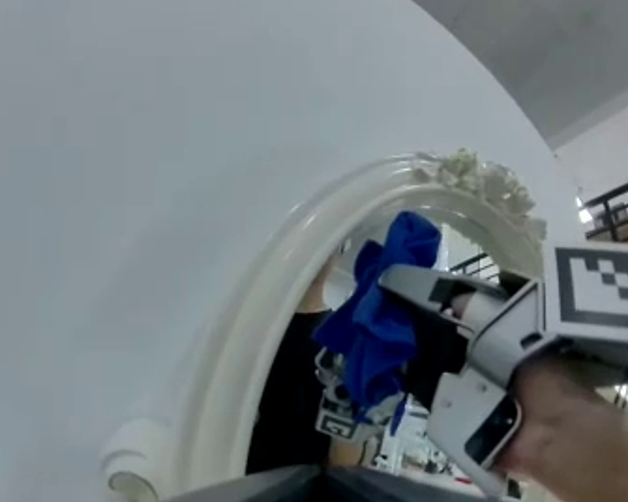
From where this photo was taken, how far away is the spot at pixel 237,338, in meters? 0.177 m
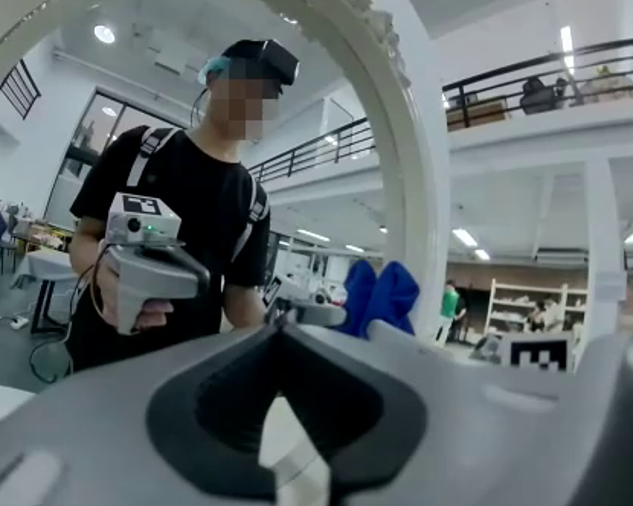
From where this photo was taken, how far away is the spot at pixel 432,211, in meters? 0.310 m
